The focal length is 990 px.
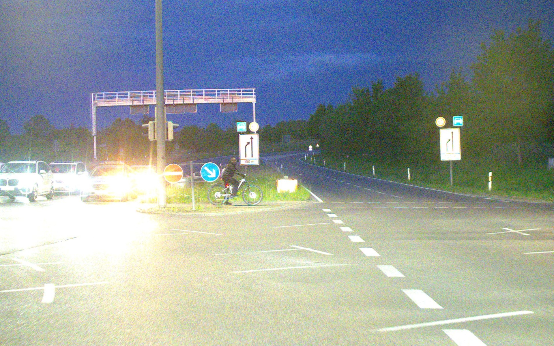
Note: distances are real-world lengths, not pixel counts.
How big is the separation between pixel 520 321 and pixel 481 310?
32.3 inches

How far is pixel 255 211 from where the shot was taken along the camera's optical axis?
99.9ft

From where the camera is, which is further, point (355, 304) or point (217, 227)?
point (217, 227)

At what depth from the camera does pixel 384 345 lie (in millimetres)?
8496

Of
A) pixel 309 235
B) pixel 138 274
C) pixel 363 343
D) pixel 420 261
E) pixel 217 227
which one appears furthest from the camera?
pixel 217 227

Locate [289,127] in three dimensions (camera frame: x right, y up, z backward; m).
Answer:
(0.93, 2.65, -63.53)

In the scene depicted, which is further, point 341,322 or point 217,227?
point 217,227

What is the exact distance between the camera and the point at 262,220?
26190 mm

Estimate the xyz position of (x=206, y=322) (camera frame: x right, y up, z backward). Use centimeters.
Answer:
(-67, -147, -956)

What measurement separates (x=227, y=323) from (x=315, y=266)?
17.7 ft

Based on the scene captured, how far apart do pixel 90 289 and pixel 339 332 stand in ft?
13.8

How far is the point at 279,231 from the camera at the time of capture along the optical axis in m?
22.4

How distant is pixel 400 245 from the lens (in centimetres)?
1875

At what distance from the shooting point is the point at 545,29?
60.1m

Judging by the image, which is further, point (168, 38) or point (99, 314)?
point (168, 38)

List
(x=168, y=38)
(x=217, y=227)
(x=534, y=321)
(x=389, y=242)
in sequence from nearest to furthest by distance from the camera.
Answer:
(x=534, y=321) < (x=389, y=242) < (x=217, y=227) < (x=168, y=38)

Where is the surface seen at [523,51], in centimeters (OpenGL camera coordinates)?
(1482, 699, -5907)

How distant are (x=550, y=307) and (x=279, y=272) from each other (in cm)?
439

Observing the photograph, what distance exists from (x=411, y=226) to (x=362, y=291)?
39.8ft

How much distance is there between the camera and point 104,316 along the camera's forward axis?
9.86 m

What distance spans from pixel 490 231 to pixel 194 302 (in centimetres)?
1275

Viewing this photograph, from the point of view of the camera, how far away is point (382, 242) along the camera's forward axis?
19330 mm

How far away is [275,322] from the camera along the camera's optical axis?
9593mm
